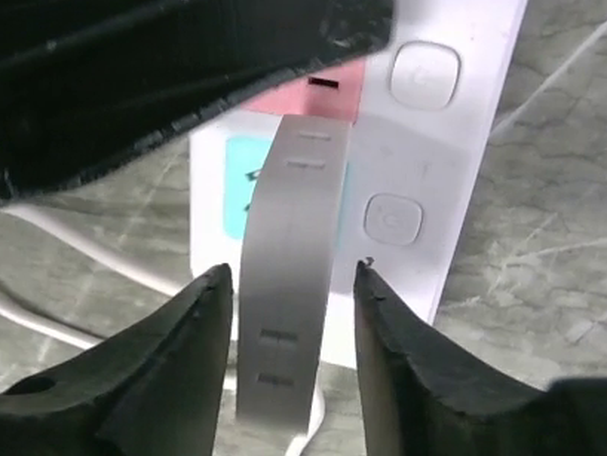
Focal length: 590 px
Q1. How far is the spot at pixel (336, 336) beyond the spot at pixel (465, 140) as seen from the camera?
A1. About 0.044 m.

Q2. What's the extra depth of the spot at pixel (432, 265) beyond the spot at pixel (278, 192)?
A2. About 0.049 m.

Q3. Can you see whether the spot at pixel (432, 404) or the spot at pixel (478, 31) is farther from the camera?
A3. The spot at pixel (478, 31).

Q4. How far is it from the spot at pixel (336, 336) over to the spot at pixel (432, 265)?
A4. About 0.042 m.

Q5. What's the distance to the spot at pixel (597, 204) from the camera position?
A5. About 0.176 m.

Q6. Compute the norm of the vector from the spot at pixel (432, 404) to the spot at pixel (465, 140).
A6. About 0.093 m.

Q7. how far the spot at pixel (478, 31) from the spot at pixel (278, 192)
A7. About 0.059 m.

